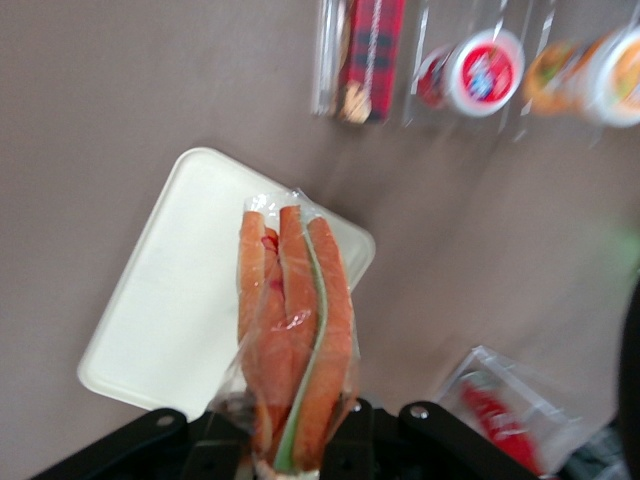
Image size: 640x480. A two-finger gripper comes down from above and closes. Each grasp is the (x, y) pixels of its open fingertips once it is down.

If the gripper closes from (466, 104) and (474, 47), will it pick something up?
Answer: No

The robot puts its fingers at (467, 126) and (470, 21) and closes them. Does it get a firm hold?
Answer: Yes

